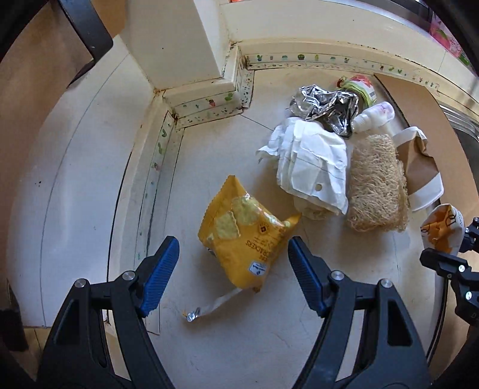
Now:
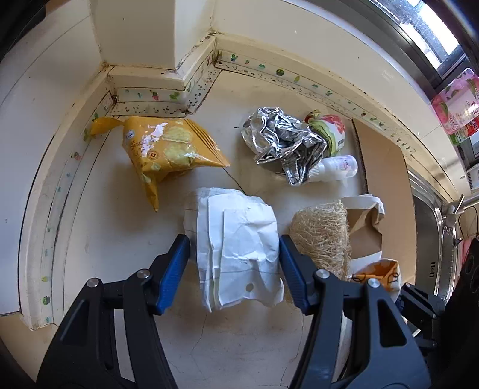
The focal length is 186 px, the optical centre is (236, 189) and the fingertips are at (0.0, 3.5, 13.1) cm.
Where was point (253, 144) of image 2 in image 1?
[299, 111]
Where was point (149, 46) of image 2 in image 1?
[193, 63]
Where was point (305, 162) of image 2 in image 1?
[345, 116]
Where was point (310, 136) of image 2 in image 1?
[343, 94]
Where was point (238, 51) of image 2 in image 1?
[261, 51]
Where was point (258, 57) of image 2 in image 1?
[278, 50]
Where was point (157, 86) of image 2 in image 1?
[211, 93]
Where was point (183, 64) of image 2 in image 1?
[225, 72]
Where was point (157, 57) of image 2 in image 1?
[203, 70]
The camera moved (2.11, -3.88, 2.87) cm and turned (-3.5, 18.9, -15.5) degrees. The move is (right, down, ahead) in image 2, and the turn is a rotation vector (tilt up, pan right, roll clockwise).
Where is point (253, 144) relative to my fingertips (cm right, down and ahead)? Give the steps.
Same point in image 1: (299, 111)
Lens distortion: too large to triangulate
Depth by eye ≈ 17.1 cm
Right of the camera ≈ 1.5 cm
Down from the camera ≈ -4.3 cm
From the fingertips = (right, down, depth) − fingertips = (1.5, -4.3, 17.1) − (0.0, 3.5, 13.1) = (1.5, -7.8, 4.0) cm
Is that point where the fingertips would close? no
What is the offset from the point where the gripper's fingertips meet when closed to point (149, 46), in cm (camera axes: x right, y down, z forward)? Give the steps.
Same point in image 1: (193, 63)
Lens distortion: too large to triangulate
Depth by eye ≈ 12.2 cm
Right of the camera ≈ -8.4 cm
Down from the camera ≈ -13.7 cm
From the fingertips = (right, down, depth) − fingertips = (-8.4, -13.7, 12.2) − (0.0, 3.5, 13.1) = (-8.4, -17.2, -0.9) cm
Is that point where the fingertips would close? no
